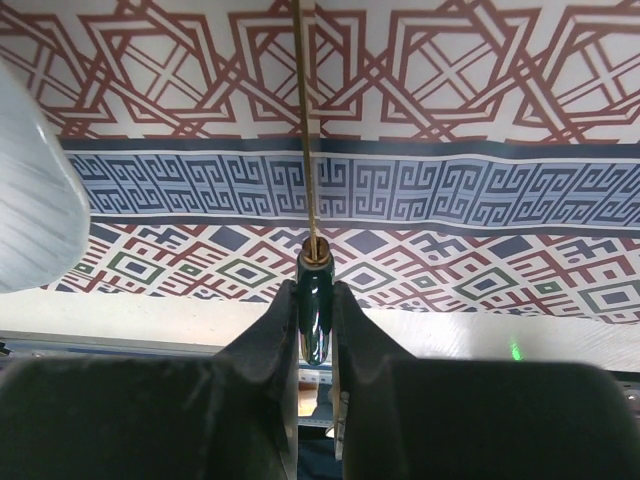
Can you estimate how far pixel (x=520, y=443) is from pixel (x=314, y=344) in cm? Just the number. 11.2
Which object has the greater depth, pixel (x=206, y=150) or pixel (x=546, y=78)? pixel (x=206, y=150)
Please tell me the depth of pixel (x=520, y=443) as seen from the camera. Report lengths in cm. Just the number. 3.0
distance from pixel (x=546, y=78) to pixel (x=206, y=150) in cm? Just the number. 10.2
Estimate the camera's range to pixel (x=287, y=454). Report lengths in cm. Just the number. 7.8
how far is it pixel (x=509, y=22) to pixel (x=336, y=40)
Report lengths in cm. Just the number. 4.0
